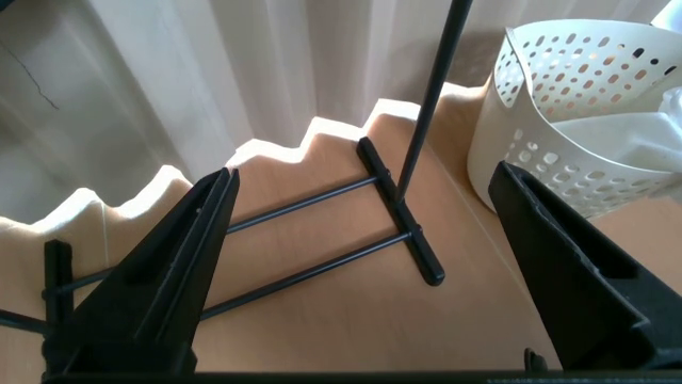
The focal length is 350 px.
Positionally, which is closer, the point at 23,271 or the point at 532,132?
the point at 532,132

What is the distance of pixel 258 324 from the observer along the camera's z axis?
2.323ft

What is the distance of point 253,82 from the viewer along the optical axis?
0.72 meters

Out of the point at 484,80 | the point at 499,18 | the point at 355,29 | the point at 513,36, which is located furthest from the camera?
the point at 484,80

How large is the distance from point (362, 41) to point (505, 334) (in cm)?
65.3

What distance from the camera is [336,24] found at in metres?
0.68

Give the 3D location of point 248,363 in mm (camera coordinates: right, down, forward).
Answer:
(-169, 336, 674)

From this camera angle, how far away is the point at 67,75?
21.59 inches

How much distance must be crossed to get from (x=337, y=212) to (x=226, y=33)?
0.44 meters

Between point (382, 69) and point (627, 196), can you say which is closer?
point (627, 196)

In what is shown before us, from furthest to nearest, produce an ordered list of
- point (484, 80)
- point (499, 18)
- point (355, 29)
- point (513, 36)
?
point (484, 80), point (499, 18), point (355, 29), point (513, 36)

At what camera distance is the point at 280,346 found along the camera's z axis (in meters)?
0.69

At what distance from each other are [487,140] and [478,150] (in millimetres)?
61

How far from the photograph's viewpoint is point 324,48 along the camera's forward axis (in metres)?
0.74

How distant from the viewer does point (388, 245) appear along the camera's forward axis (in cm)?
78.3

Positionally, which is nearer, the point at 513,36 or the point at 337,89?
the point at 513,36

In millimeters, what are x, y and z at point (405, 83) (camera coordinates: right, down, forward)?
(185, -284, 936)

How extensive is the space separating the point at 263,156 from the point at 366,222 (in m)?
0.32

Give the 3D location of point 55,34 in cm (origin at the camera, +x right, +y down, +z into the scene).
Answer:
(-39.5, -21.8, 49.4)

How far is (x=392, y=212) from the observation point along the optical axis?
828 millimetres

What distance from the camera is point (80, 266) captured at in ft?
2.53

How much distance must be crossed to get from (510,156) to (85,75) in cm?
75.2

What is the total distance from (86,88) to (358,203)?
1.896ft
